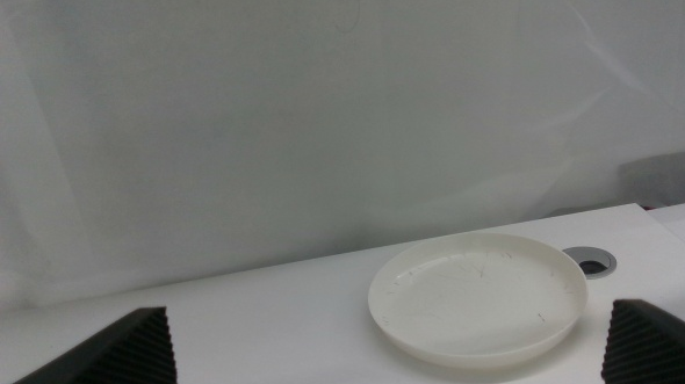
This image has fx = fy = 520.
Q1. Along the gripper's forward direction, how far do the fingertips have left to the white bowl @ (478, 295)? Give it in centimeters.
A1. 30.5cm

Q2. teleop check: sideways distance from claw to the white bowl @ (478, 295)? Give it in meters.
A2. Right 0.088m

